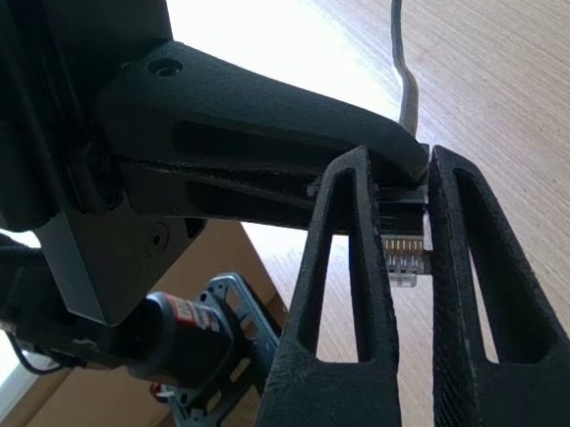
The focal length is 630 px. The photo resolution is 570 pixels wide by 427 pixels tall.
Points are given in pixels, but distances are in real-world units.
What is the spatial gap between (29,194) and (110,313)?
0.143 ft

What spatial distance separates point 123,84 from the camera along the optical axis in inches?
5.70

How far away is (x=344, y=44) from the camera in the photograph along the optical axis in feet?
2.042

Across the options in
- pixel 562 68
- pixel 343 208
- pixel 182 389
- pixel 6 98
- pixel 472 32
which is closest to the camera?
pixel 343 208

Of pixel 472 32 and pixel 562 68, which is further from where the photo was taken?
pixel 472 32

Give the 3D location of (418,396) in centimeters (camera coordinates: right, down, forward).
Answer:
(8.4, 11.4, 39.7)

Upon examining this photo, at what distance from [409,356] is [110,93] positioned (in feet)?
1.057

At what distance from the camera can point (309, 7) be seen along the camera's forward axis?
695mm

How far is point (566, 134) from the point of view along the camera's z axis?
16.13 inches

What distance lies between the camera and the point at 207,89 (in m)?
0.141

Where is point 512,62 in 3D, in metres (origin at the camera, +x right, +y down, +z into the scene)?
(0.172, -0.114, 0.464)

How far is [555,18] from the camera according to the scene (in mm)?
449

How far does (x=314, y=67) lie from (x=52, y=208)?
51.8 cm

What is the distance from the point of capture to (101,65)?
15.0 cm

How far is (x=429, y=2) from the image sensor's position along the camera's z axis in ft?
1.822

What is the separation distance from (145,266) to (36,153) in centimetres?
5.0

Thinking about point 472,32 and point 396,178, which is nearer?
point 396,178

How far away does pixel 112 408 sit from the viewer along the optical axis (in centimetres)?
171.9

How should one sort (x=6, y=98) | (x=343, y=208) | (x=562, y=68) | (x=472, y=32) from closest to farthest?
1. (x=343, y=208)
2. (x=6, y=98)
3. (x=562, y=68)
4. (x=472, y=32)

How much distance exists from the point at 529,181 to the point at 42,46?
1.160 feet

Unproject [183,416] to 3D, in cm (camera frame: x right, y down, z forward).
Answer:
(-9.9, 20.3, 65.6)

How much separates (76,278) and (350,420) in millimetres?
115
